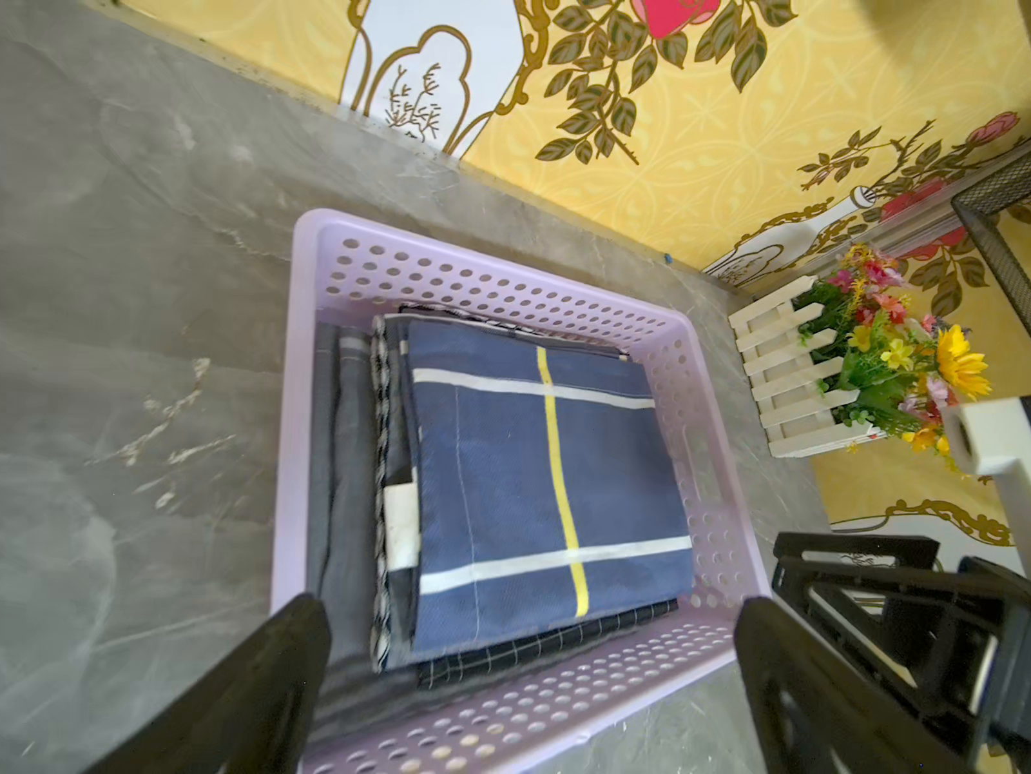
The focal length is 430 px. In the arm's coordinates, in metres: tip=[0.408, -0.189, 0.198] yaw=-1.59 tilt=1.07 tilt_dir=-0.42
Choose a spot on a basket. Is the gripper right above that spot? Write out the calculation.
Basket: at (365, 267)
Going straight down, the gripper lands at: (332, 616)
Error right in the picture ≈ -0.022 m (measured in the arm's xy plane; from this camera angle, the point appears right of the landing spot)
Error up in the picture ≈ 0.178 m
Picture right, in the arm's axes = (cos(yaw), sin(yaw)) = (cos(-1.59), sin(-1.59)) = (-0.019, -1.000)
Picture up, in the arm's axes = (-sin(yaw), cos(yaw)) = (1.000, -0.019)
Move = error right × picture right + error up × picture up = -0.022 × (-0.019, -1.000) + 0.178 × (1.000, -0.019) = (0.178, 0.019) m
New position = tip + move = (0.408, -0.189) + (0.178, 0.019) = (0.586, -0.170) m
Distance to move = √(0.178² + 0.019²) = 0.179 m
Lined up (within 0.02 m)? 0.179 ≥ 0.02, so no
